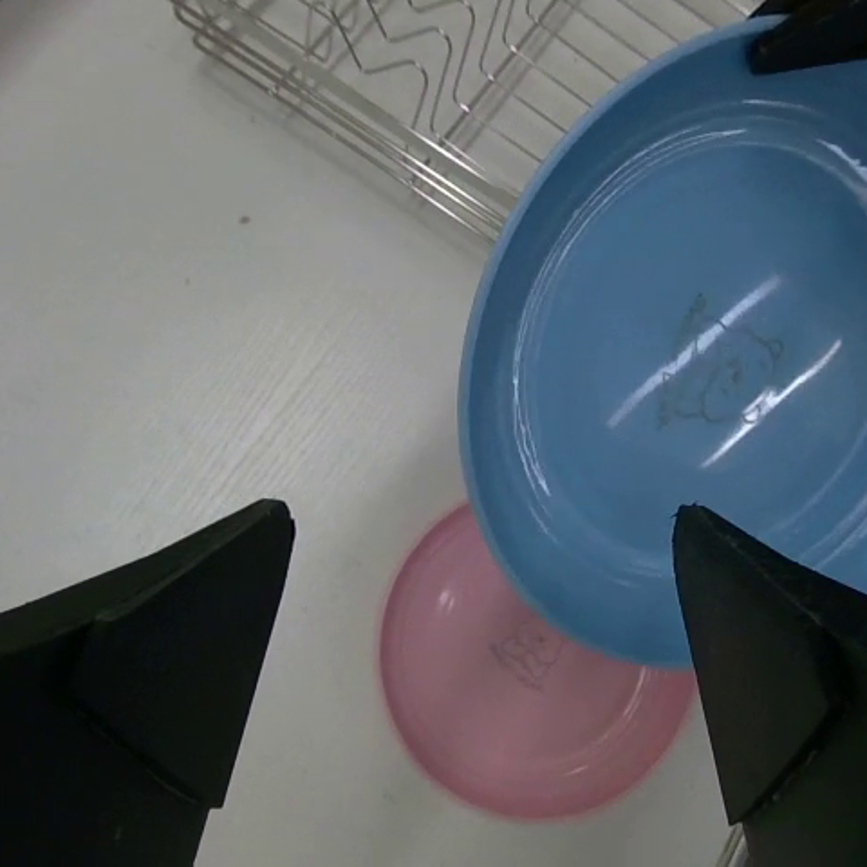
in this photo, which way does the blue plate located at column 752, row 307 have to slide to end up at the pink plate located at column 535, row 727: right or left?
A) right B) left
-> B)
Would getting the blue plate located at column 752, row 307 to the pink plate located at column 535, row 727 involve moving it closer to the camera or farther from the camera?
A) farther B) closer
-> A)
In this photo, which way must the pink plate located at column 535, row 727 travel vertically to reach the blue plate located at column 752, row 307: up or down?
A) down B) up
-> B)
